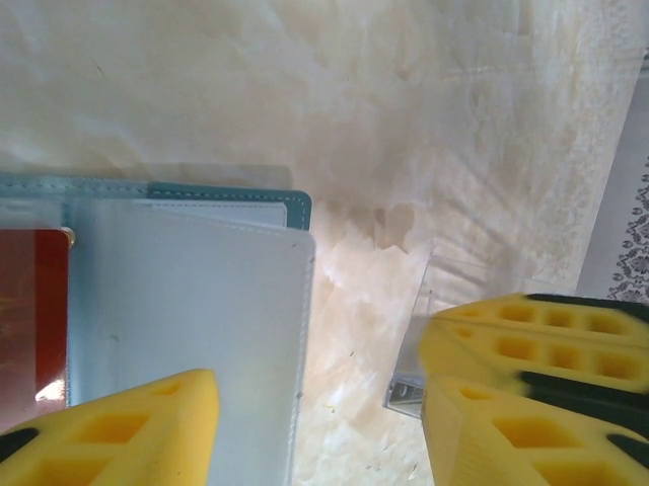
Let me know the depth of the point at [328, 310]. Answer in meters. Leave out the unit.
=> 0.191
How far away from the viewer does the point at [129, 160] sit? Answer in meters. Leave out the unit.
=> 0.112
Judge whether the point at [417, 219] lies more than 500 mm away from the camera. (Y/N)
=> N.
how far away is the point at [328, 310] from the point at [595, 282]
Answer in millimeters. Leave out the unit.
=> 683
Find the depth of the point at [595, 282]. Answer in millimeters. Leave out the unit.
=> 681
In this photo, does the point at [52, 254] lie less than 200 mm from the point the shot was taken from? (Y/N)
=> Y.
